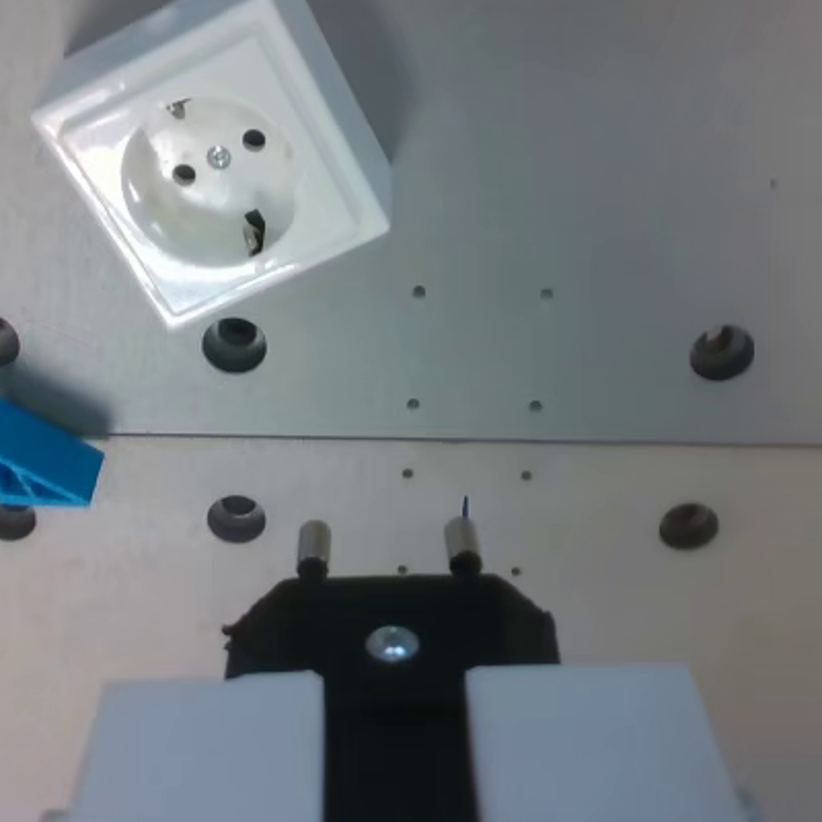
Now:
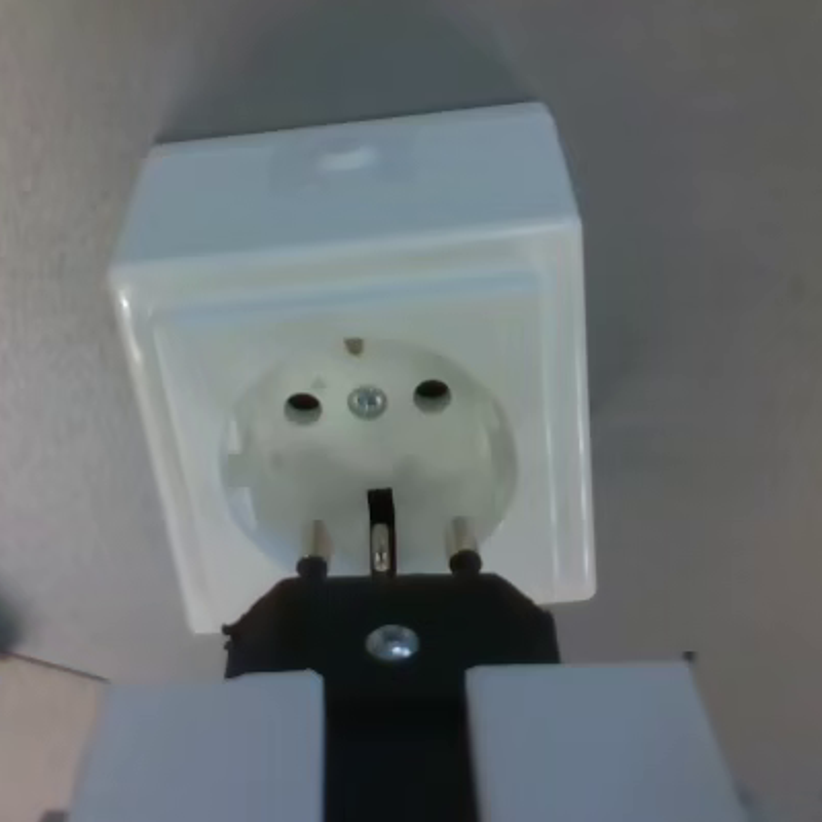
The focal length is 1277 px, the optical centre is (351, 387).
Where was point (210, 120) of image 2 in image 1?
[89, 31]
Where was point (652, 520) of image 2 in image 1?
[473, 202]
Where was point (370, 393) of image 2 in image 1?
[218, 151]
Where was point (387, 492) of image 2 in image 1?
[255, 212]
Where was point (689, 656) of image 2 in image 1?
[544, 292]
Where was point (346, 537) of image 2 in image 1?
[236, 243]
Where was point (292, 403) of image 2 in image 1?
[177, 174]
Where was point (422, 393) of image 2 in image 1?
[248, 141]
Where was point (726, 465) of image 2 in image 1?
[502, 146]
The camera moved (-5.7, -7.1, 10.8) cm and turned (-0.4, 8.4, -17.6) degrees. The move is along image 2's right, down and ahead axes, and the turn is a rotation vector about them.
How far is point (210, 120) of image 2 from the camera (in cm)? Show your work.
In image 1: (89, 31)
Lens distortion: small
Corrected for the turn = (89, 31) rotated by (0.4, -8.4, 17.6) degrees = (17, -85)
Parallax in y = -85 - 120 = -205 px
Pixels from centre = -85 - 387 = -472 px
Depth = (focal length * move down - pixels from centre * move ahead) / parallax = (1277 * (-7.1) - (-472) * 10.8) / (-205) = (-9066.7 - (-5097.6)) / (-205) = -3969.1 / (-205) = 19.4 cm
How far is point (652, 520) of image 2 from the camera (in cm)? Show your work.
In image 1: (473, 202)
Lens distortion: small
Corrected for the turn = (473, 202) rotated by (0.4, -8.4, 17.6) degrees = (340, 211)
Parallax in x = 340 - 652 = -312 px
Pixels from centre = 340 - 351 = -11 px
Depth = (focal length * move right - pixels from centre * move ahead) / parallax = (1277 * (-5.7) - (-11) * 10.8) / (-312) = (-7278.9 - (-118.8)) / (-312) = -7160.1 / (-312) = 22.9 cm
